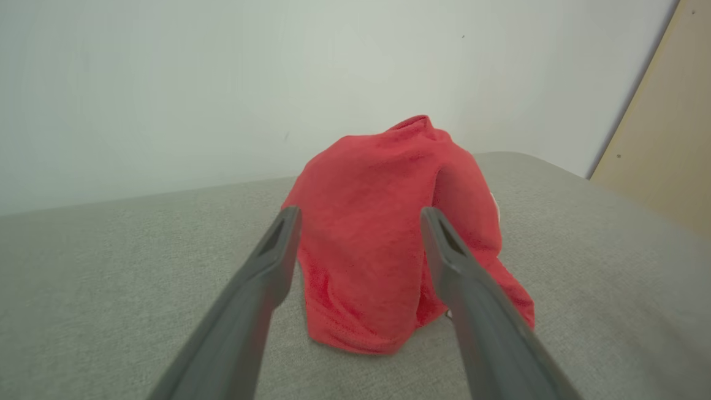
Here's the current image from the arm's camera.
more distant: the spot at (622, 209) or the spot at (302, 345):
the spot at (622, 209)
the spot at (274, 210) depth:
33.7 cm
depth at the spot at (147, 47):
41.0 cm
